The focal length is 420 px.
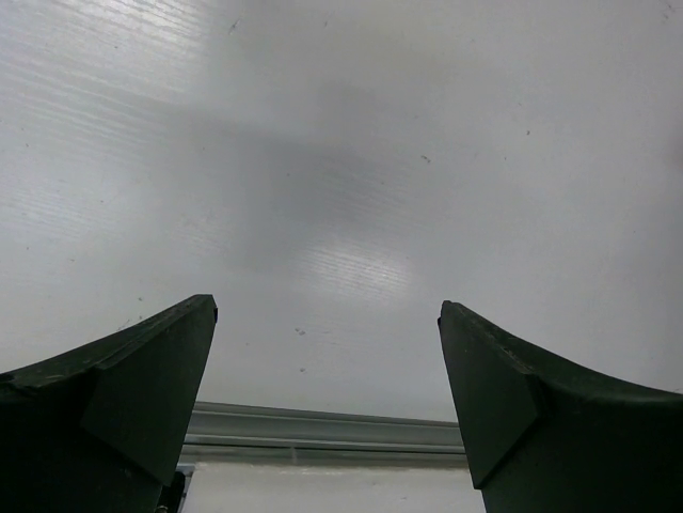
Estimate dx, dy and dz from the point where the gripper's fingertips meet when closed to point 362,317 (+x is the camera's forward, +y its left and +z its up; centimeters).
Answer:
(18.7, -2.3, -2.9)

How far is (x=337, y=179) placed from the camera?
276 millimetres

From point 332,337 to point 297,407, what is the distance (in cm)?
8.0

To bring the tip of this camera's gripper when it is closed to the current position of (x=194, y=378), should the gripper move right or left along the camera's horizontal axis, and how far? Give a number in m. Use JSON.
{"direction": "left", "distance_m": 0.041}

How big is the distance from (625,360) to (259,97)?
0.461 m

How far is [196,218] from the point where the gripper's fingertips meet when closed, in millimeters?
152

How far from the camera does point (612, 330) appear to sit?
0.420 m

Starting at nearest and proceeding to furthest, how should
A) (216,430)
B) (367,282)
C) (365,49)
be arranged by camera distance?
(365,49) → (367,282) → (216,430)

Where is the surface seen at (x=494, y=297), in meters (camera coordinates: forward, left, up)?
(0.360, -0.132, -0.032)

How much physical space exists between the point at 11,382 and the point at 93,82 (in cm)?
20.1

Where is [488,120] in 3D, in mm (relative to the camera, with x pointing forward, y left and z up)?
(281, -99, 94)

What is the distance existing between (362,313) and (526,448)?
255mm

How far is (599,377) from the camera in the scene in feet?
0.263

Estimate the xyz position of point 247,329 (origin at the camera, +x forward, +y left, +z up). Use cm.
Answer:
(31.6, 7.1, -5.2)

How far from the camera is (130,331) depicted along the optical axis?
10.6 cm

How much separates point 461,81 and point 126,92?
0.198 metres

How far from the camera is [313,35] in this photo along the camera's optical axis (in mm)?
233

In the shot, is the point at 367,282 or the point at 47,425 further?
the point at 367,282

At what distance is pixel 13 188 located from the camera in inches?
9.21

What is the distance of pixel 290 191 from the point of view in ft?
0.895

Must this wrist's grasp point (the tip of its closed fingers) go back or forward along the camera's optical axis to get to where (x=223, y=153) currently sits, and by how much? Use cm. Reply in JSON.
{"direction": "forward", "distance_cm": 10.3}

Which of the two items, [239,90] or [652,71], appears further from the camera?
[652,71]

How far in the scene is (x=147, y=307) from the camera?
288 mm

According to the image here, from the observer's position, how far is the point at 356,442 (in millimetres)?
418

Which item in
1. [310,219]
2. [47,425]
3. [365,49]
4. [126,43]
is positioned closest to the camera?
[47,425]

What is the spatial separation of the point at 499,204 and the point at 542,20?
122mm

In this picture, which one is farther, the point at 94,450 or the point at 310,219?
the point at 310,219
